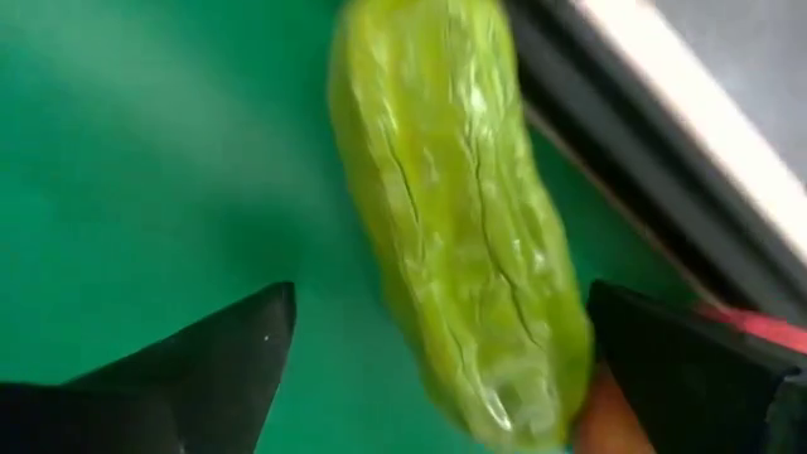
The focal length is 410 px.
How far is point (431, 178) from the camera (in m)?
0.081
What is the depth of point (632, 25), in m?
0.107
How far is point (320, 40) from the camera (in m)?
0.113
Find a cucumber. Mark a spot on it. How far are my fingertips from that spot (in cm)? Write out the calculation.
Where the fingertips would meet: at (451, 298), depth: about 10.9 cm
Cucumber: at (460, 216), depth: about 8.2 cm
Forward = object depth - fingertip depth = 8.2 - 10.9 = -2.7 cm
Right of the fingertips: about -0.1 cm
Down from the fingertips: about -2.1 cm
Distance = sqrt(forward^2 + right^2 + down^2) = sqrt((-2.7)^2 + (-0.1)^2 + (-2.1)^2) = 3.4 cm
